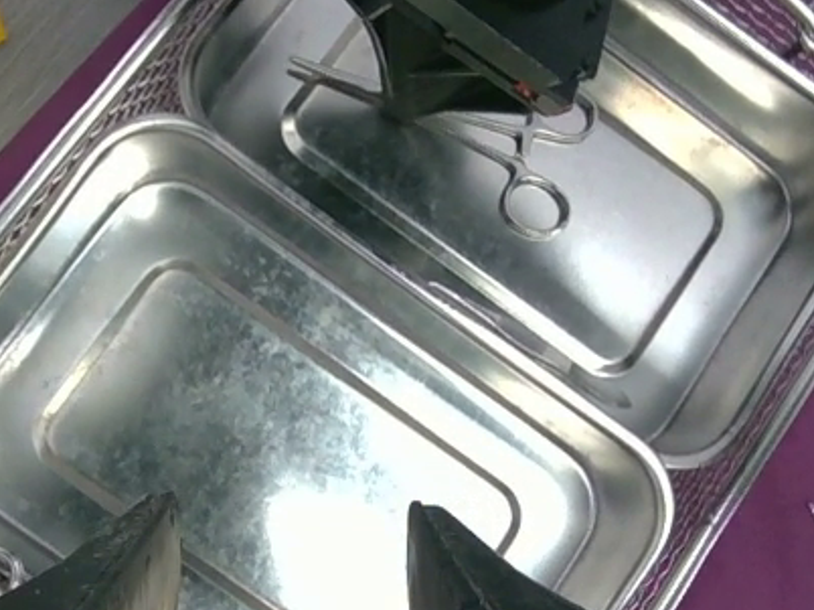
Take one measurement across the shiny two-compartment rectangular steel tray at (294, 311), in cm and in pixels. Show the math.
Actual size ≈ 24.6 cm
Edge pixels: (110, 81), (714, 534)
Size in the image = √((714 - 110)² + (534 - 81)²) = 755 px
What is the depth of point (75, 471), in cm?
32.6
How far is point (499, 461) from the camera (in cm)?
34.4
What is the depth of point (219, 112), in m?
0.347
